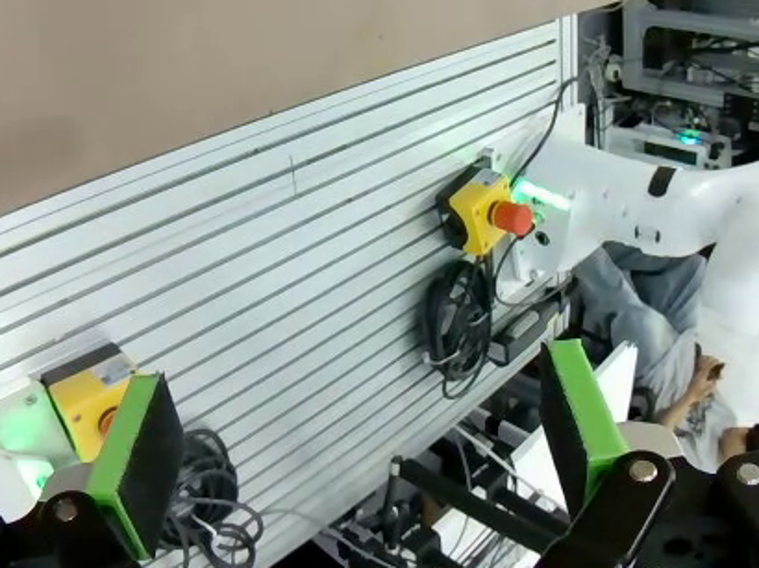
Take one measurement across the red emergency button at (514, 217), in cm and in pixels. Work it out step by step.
Physical span ≈ 5.3 cm
Edge pixels: (491, 208), (532, 225)
Span in pixels = √((532 − 491)² + (225 − 208)²) = 44 px
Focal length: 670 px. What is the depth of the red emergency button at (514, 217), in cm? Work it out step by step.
Depth = focal length × physical span / span in pixels = 670 × 5.3 / 44 = 80.7 cm
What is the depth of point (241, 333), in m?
0.65
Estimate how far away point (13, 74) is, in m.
0.32
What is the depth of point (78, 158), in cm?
35.6
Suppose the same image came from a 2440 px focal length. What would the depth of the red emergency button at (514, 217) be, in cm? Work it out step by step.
Depth = focal length × physical span / span in pixels = 2440 × 5.3 / 44 = 293.9 cm
